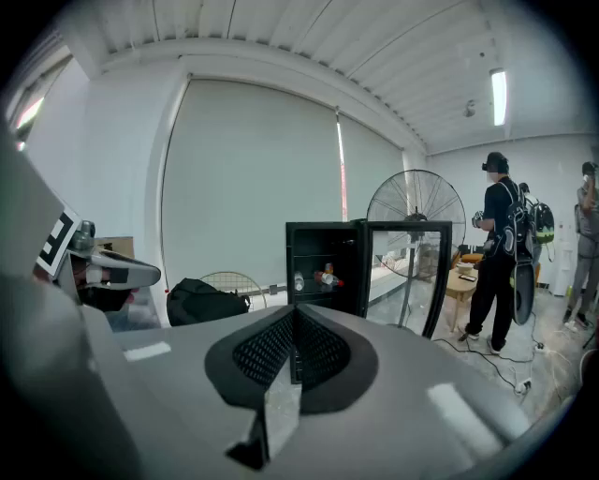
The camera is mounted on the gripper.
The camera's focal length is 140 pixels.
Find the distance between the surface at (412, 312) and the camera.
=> 55.5 cm
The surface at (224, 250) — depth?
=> 110.1 cm
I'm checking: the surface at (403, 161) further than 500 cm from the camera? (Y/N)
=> N
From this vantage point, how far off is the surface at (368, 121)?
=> 168.5 cm
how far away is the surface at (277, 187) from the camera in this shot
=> 126.1 cm
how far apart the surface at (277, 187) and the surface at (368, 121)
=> 187.8 cm
